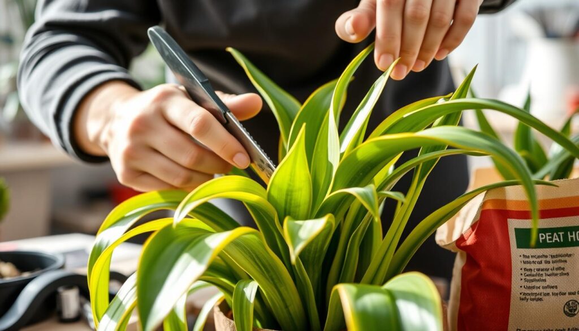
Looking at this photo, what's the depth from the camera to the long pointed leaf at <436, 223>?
86.6 cm
